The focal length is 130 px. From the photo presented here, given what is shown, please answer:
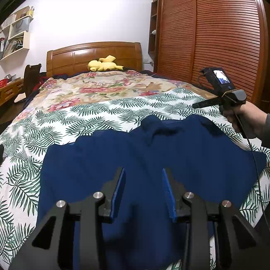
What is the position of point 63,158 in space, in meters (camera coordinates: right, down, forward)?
(-0.162, 0.052, 0.250)

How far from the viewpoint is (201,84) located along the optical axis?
97.8cm

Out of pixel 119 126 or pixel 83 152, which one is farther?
pixel 119 126

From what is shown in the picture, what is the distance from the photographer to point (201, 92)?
711mm

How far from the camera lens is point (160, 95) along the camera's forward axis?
72.3 centimetres

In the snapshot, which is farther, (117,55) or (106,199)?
(117,55)

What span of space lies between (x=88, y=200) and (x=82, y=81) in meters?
1.435

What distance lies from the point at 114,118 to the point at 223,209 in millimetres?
463

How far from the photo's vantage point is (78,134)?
391mm

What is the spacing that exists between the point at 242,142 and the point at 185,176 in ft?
0.997

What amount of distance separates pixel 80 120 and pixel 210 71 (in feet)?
1.566

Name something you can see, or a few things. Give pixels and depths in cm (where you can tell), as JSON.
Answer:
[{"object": "slatted wardrobe", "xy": [218, 41], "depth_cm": 64.2}, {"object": "floral quilt", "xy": [95, 87], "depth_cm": 103.1}, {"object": "dark blue garment", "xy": [146, 149], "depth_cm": 29.2}, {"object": "leaf-print sheet", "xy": [84, 112], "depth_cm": 54.1}, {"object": "wooden headboard", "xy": [93, 54], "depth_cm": 149.9}, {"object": "cable", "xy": [255, 163]}]

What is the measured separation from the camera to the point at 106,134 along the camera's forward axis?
0.357 m

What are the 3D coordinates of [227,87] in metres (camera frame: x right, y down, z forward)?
(0.236, -0.126, 0.251)

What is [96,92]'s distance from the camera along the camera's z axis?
0.865 meters

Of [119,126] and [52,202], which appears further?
[119,126]

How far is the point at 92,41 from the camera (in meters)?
1.457

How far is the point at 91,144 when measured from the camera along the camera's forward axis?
0.312 metres
